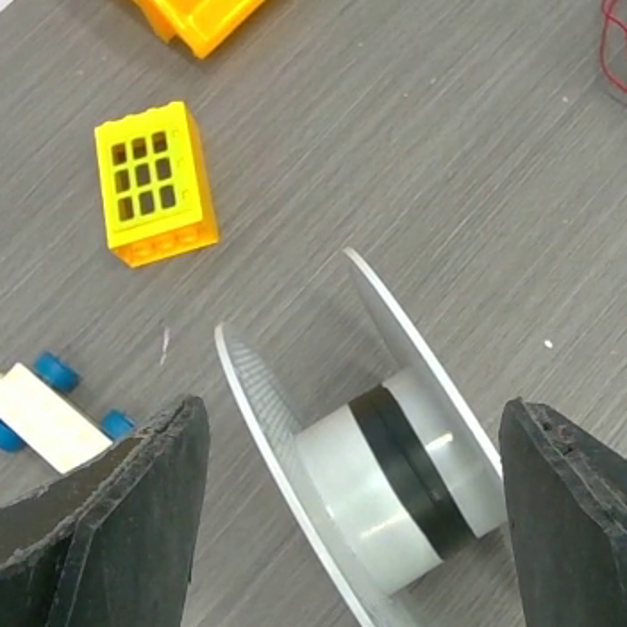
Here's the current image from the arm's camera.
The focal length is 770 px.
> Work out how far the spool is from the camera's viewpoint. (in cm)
31.0 cm
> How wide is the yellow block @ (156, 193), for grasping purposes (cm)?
6.9 cm
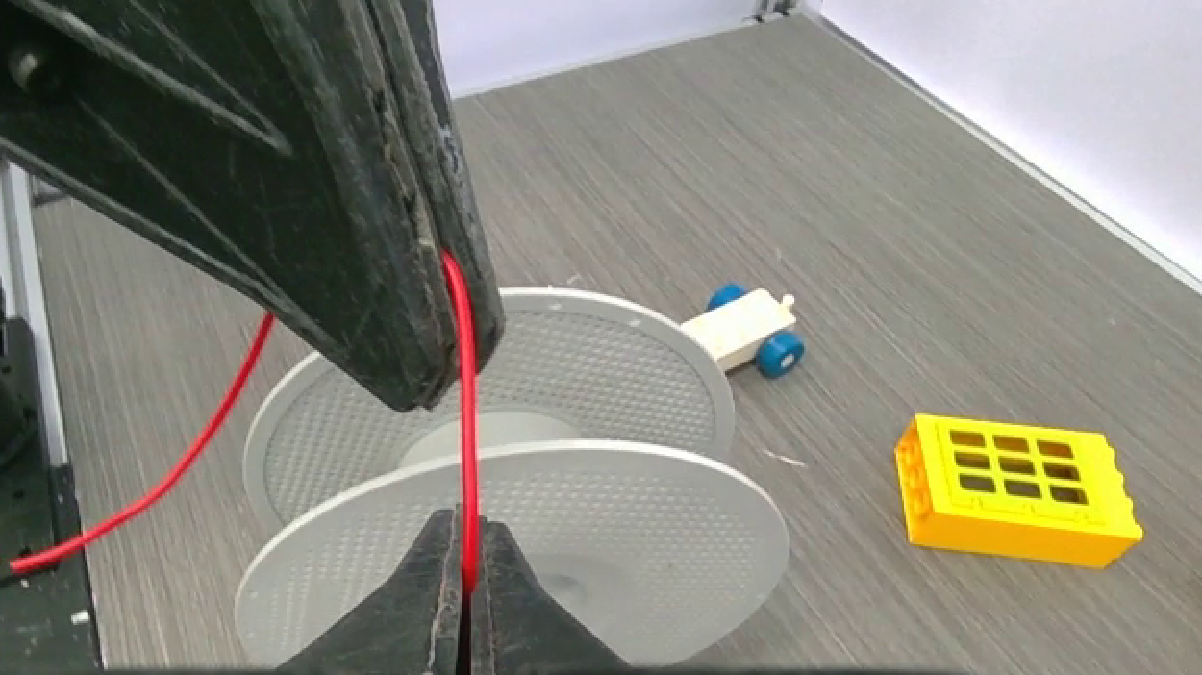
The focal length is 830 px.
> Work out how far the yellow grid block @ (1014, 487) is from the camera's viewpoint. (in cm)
41.5 cm
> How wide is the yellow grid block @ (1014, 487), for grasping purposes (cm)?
7.0 cm
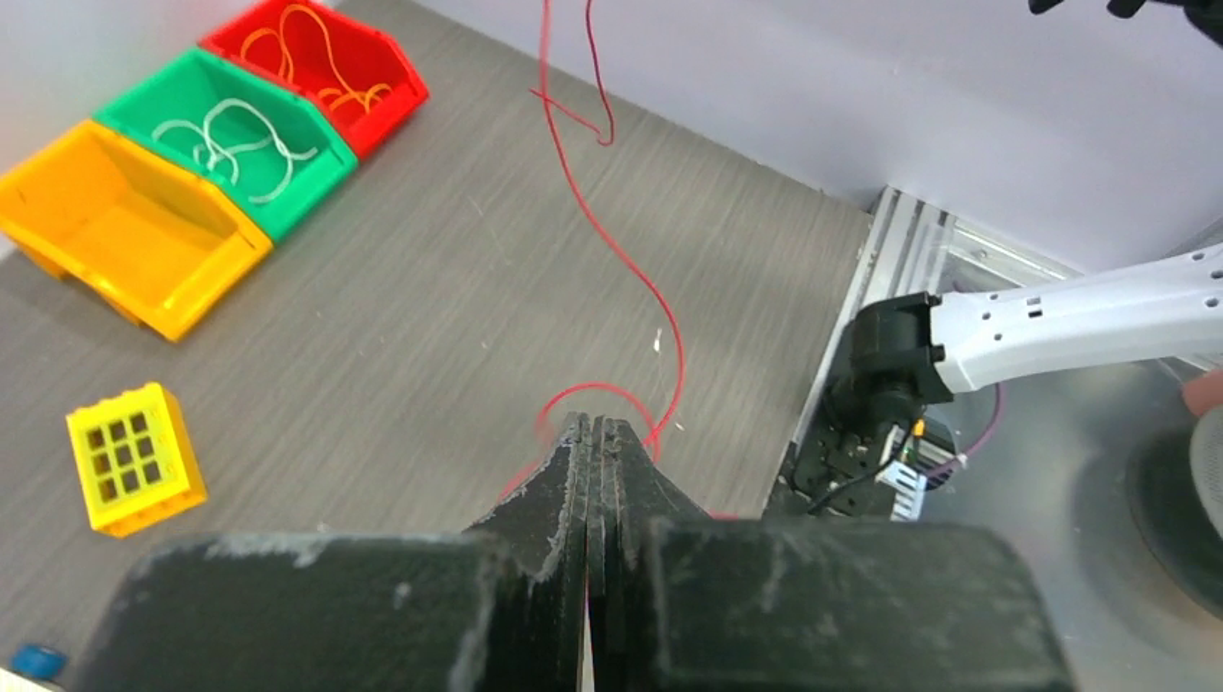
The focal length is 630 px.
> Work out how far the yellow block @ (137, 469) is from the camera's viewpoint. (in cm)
45.3 cm
